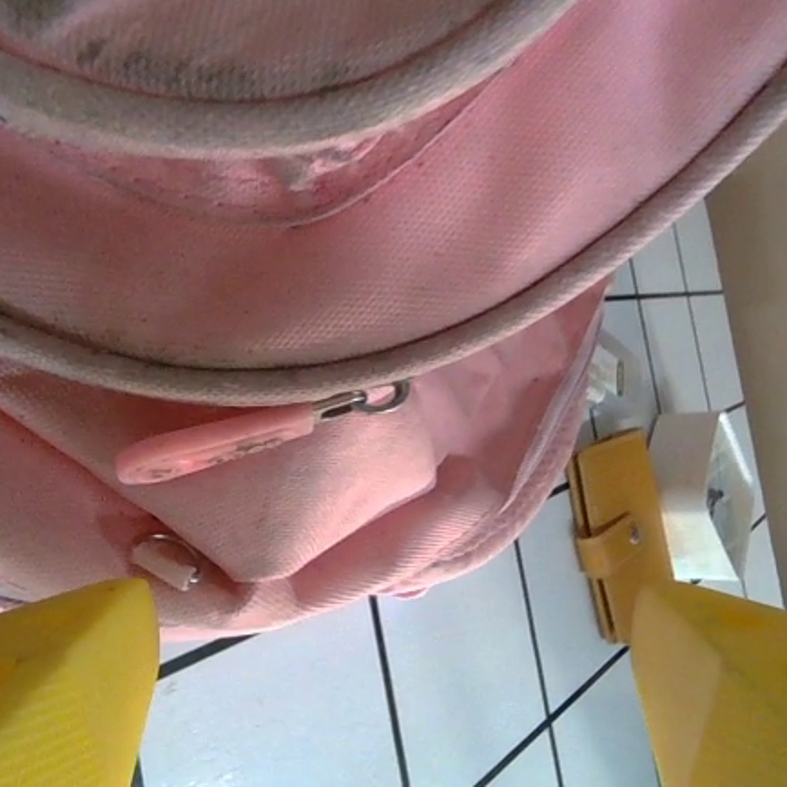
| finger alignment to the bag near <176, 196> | Left: 2.9 cm / up: 4.9 cm |
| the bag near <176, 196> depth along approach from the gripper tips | 2.6 cm |
